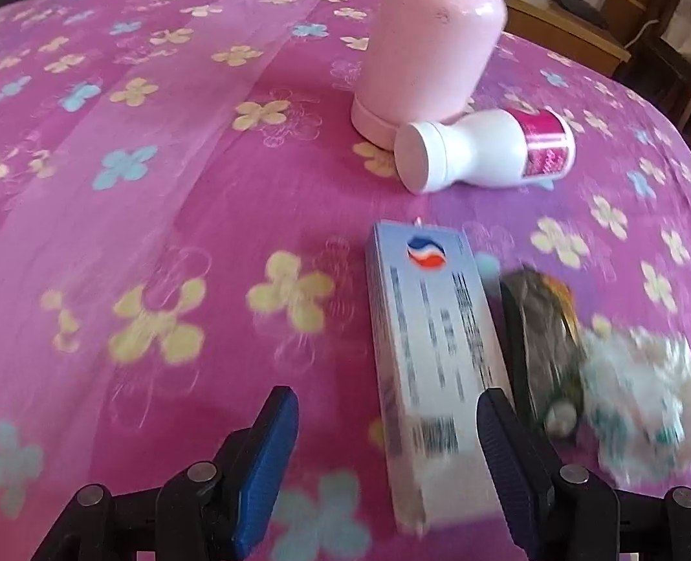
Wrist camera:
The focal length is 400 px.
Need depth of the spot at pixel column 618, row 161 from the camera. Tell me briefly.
About 30.3 cm from the camera.

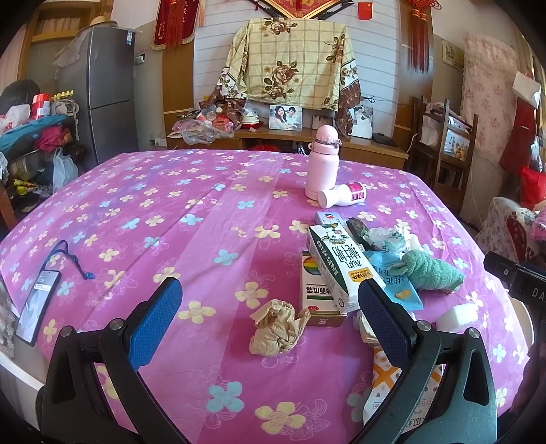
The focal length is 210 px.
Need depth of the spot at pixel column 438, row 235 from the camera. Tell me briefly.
About 36.7 cm from the camera.

